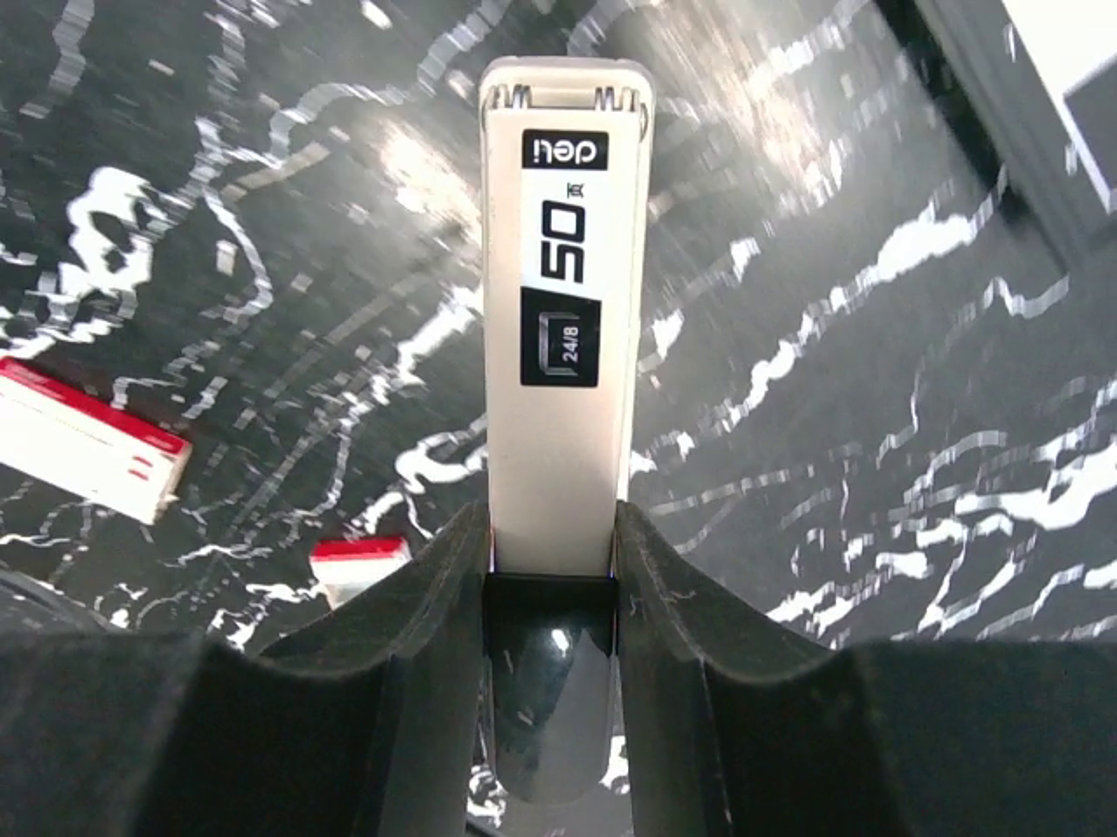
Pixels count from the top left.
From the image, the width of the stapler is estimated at 0.025 m.
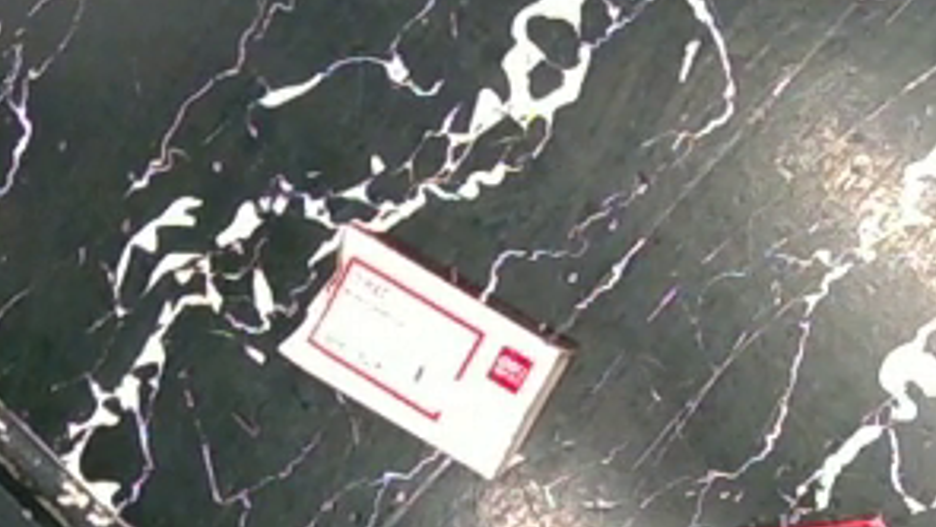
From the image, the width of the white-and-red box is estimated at 0.038 m.
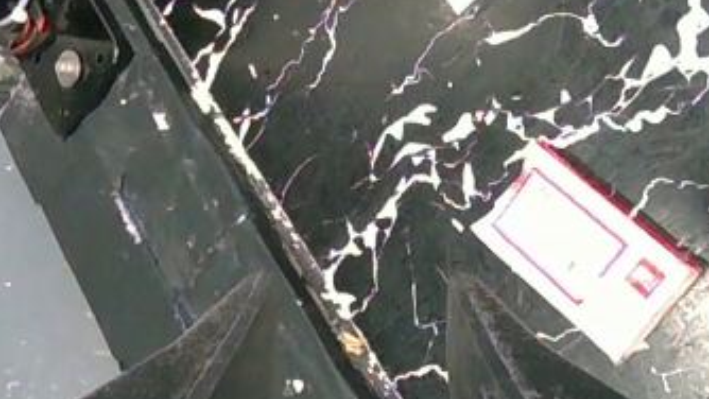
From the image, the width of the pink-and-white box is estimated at 0.041 m.
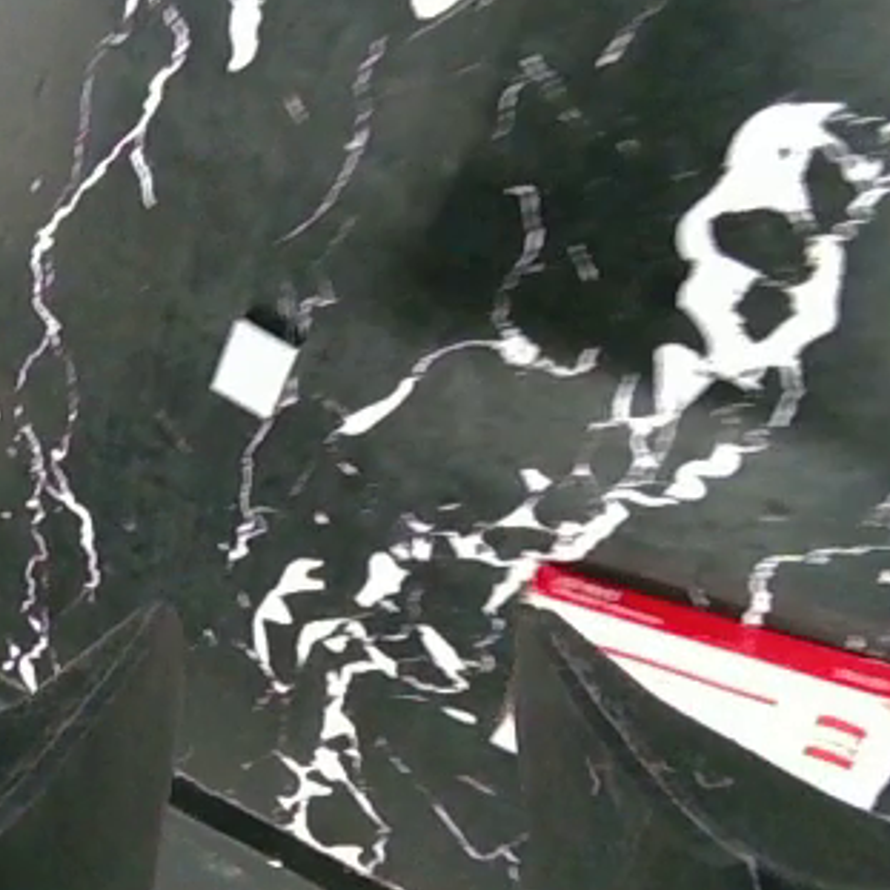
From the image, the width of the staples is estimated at 0.014 m.
